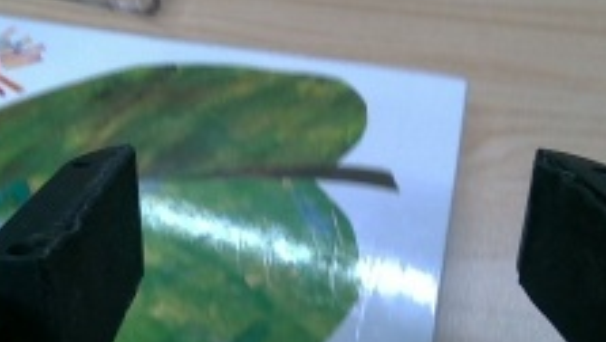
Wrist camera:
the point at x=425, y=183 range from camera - 15.2 centimeters.
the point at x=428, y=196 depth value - 15.0 centimeters.
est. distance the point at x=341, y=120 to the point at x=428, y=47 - 5.1 centimeters.
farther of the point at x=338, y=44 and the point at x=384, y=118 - The point at x=338, y=44.
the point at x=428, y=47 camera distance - 19.5 centimeters.
